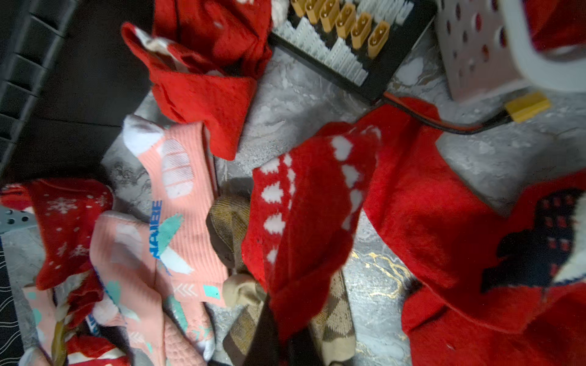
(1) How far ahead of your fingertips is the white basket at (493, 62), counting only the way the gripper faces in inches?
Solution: 1.8
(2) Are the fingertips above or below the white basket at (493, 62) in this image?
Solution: below
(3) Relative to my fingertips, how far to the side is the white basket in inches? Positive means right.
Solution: 3.8
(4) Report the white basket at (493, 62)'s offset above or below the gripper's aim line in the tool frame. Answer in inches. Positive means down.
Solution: -3.6
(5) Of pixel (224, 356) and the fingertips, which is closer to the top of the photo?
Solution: the fingertips
